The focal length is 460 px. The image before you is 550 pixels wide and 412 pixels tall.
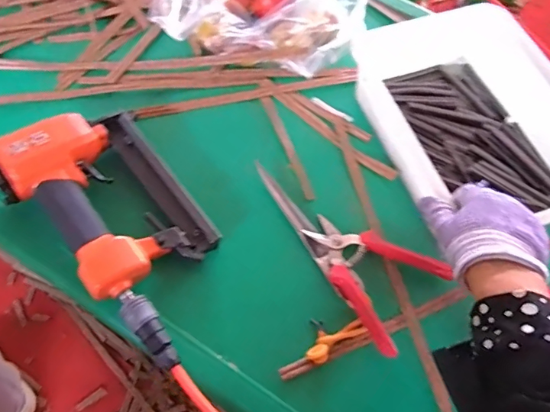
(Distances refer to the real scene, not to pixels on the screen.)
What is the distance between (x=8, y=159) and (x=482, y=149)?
0.51 m

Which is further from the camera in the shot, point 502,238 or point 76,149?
point 76,149

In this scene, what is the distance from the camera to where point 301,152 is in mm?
539

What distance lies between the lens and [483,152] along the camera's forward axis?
1.835ft

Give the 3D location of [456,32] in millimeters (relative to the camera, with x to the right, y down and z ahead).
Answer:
(217, -210, 580)

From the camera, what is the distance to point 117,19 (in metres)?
0.58

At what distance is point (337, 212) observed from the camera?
50.8 centimetres

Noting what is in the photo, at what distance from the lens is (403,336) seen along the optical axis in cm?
46.3

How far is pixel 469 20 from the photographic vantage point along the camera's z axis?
56.8cm

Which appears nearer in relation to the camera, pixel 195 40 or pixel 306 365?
pixel 306 365

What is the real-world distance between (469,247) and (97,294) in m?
0.31

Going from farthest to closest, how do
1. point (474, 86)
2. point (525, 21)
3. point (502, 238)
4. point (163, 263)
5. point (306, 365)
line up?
point (525, 21) → point (474, 86) → point (163, 263) → point (306, 365) → point (502, 238)

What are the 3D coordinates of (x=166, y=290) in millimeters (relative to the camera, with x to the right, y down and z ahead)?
(-112, 87, 471)

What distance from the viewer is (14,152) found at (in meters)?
0.43

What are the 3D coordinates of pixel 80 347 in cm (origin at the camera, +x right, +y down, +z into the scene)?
(-36.8, 26.7, 84.9)

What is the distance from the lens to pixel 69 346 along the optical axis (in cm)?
84.7

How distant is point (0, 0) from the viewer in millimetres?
578

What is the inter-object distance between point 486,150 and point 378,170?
0.444 feet

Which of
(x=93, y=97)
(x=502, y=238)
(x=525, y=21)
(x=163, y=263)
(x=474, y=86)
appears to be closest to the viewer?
(x=502, y=238)

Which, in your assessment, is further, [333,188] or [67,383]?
[67,383]

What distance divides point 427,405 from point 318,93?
14.38 inches

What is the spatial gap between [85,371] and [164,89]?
1.876 feet

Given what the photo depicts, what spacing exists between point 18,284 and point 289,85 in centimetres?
68.0
